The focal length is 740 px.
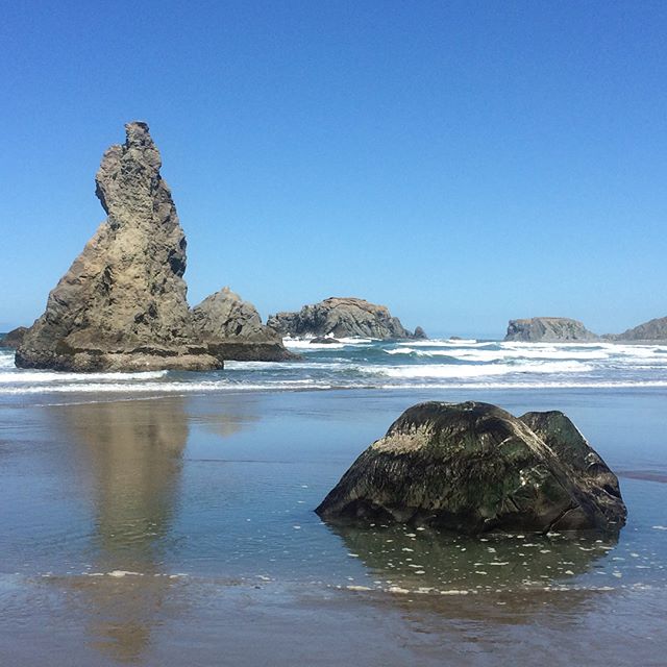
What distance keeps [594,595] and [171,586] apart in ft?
8.62

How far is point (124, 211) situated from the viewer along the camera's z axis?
137 feet

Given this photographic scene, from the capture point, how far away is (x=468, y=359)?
175ft

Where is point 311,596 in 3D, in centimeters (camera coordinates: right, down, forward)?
(-14, 159, 450)

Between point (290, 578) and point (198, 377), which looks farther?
point (198, 377)

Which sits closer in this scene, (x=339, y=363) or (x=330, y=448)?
(x=330, y=448)

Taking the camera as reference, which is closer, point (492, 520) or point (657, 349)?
point (492, 520)

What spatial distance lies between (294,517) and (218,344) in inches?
1385

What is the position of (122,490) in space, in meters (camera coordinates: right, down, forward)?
(-2.21, 1.64, 7.79)

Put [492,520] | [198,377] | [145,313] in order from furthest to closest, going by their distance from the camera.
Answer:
[145,313], [198,377], [492,520]

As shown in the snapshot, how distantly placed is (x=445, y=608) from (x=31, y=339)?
3677cm

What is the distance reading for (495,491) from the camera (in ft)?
19.6

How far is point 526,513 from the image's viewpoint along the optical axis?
5.91 meters

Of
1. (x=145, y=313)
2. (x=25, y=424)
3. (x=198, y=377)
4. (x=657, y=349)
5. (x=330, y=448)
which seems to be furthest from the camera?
(x=657, y=349)

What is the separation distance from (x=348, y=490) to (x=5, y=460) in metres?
5.38

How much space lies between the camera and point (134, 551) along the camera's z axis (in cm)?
548

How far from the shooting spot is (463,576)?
4945 millimetres

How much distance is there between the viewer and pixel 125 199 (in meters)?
42.2

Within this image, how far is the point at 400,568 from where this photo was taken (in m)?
5.13

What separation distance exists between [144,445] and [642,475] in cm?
690

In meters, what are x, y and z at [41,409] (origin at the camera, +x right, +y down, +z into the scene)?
(-6.62, 1.71, 16.81)

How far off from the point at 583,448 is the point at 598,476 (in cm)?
39

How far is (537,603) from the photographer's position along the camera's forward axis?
4.42 metres
